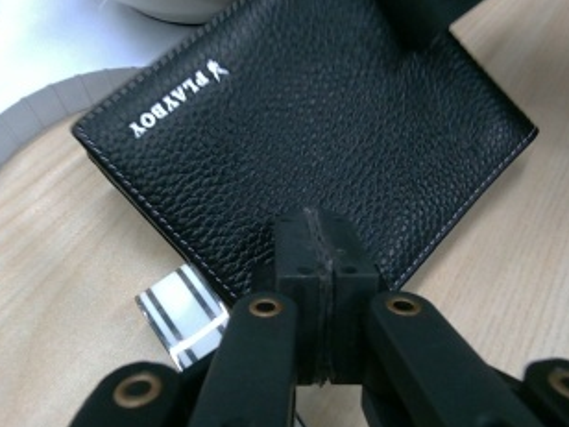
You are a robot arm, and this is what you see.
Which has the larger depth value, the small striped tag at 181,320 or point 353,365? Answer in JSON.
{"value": "small striped tag at 181,320"}

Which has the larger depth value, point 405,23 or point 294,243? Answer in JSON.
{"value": "point 405,23"}

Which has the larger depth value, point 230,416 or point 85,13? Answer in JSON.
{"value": "point 85,13"}

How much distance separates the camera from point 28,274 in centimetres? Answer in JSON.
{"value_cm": 12.2}

